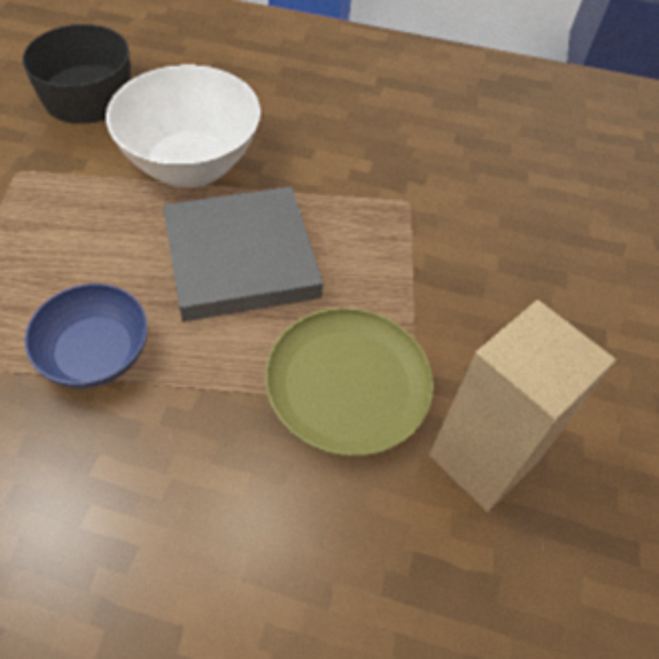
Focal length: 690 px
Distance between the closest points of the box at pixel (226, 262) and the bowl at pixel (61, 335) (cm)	3 centimeters
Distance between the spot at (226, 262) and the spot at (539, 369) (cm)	36 centimeters
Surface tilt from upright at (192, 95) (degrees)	28 deg
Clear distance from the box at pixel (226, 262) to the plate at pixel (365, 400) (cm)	3 centimeters
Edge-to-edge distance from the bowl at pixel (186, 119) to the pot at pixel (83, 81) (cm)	4 centimeters
